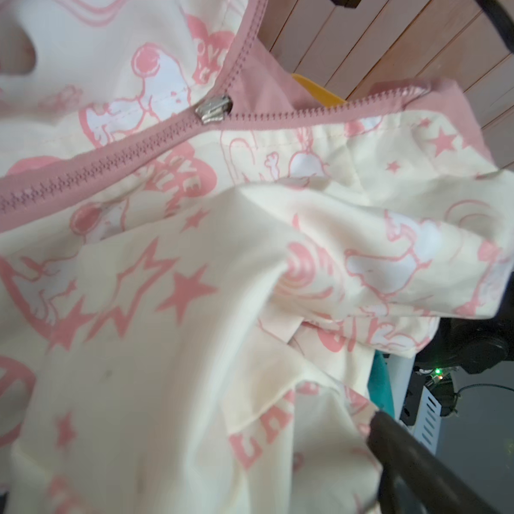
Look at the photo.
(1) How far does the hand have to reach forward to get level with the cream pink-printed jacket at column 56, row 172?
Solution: Something like 5.5 centimeters.
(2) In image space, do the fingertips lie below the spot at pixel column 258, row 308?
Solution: Yes.
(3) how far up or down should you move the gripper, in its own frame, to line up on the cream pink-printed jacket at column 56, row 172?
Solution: Move the gripper 6.6 centimeters up.
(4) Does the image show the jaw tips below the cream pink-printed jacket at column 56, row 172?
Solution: Yes.
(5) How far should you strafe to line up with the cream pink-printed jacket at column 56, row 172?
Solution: Roughly 7.1 centimeters to the left.
